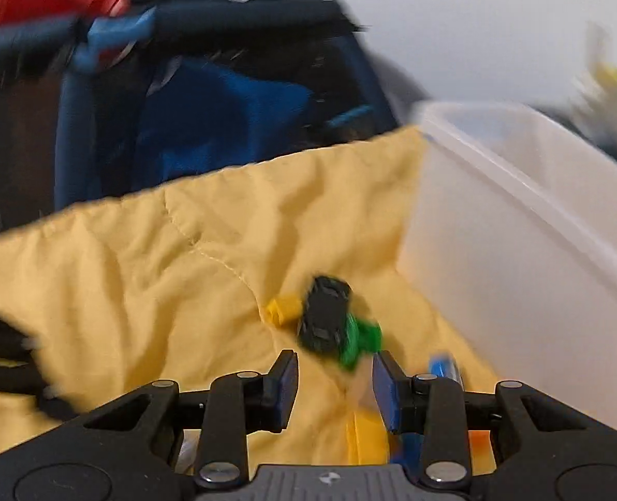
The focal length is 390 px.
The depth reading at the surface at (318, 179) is 14.6 inches.
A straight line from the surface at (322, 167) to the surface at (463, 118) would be 6.5 inches long.
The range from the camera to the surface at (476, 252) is 9.3 inches.
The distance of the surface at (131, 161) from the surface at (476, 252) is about 15.9 inches.
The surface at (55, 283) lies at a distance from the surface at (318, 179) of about 10.0 inches.
